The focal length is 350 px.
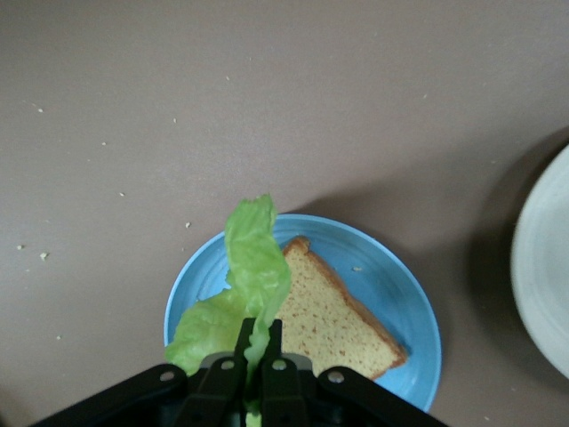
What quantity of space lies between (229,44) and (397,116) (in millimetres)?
132

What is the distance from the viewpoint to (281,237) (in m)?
0.250

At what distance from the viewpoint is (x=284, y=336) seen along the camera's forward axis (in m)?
0.252

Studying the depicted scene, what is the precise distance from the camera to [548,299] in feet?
0.725

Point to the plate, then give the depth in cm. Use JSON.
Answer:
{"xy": [404, 298], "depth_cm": 23.7}

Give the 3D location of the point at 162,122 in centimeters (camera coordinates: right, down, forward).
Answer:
(-9.8, -7.3, 26.9)

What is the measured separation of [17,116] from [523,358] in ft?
1.456

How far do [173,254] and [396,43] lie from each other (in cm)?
23.0

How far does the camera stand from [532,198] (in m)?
0.204

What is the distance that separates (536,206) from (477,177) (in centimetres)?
3.9

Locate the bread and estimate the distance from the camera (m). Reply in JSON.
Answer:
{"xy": [333, 325], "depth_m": 0.244}

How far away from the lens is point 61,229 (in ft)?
0.984

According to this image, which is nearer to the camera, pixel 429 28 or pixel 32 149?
pixel 429 28

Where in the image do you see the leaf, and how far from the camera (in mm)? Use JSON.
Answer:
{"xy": [253, 258], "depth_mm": 163}

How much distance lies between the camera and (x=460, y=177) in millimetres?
234

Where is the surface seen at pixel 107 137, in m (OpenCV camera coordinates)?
(-0.147, -0.063, 0.280)

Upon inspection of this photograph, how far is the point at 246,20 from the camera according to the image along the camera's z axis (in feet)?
0.807

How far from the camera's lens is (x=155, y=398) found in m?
0.101

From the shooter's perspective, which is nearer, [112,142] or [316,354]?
[316,354]

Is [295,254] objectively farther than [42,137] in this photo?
No
